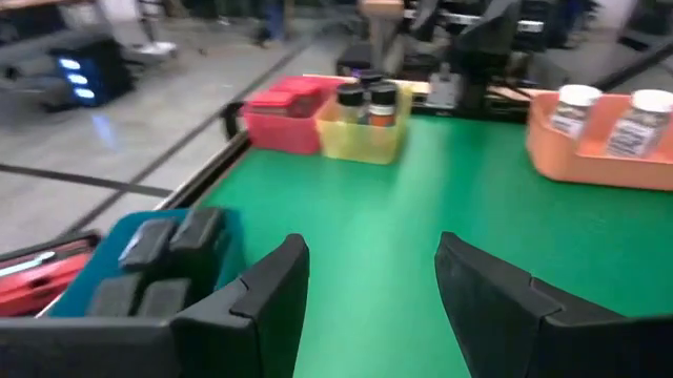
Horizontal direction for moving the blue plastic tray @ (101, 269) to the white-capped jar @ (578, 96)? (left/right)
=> right
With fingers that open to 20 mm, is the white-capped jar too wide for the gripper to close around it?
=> yes
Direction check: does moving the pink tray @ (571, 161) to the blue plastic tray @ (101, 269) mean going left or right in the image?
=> left
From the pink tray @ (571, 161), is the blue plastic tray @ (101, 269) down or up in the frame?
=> down
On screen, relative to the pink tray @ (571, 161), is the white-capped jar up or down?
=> up
